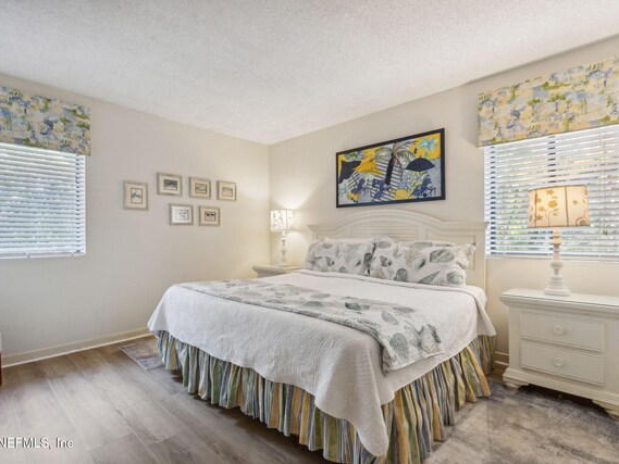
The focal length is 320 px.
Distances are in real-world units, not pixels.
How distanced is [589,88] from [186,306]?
3332 mm

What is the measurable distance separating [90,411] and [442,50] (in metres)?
3.47

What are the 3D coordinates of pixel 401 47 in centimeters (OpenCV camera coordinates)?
(67, -135, 239)

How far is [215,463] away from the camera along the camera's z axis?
1558 mm

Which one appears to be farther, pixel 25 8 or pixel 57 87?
pixel 57 87

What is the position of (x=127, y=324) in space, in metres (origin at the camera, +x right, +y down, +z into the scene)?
(-1.95, 0.99, 3.43)

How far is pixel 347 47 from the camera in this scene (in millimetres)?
2379

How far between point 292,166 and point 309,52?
86.4 inches

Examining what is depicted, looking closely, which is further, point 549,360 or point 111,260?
point 111,260

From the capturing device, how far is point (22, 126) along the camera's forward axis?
276 centimetres

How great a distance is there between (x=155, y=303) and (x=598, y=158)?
168 inches

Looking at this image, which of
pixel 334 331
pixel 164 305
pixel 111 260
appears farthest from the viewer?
pixel 111 260

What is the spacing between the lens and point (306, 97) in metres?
3.24

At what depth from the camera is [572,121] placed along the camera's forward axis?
8.08 feet

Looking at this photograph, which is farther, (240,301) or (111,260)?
(111,260)

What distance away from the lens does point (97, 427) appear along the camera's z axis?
1.84 metres

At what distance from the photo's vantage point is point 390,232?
135 inches

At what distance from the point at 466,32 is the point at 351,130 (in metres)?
1.76

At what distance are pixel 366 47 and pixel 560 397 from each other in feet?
9.10

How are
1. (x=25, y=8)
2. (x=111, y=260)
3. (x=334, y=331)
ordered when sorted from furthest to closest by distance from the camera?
(x=111, y=260)
(x=25, y=8)
(x=334, y=331)

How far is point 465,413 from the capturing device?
2002mm

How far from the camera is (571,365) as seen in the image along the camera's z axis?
211cm

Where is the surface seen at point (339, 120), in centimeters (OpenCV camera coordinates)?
(36, -135, 391)
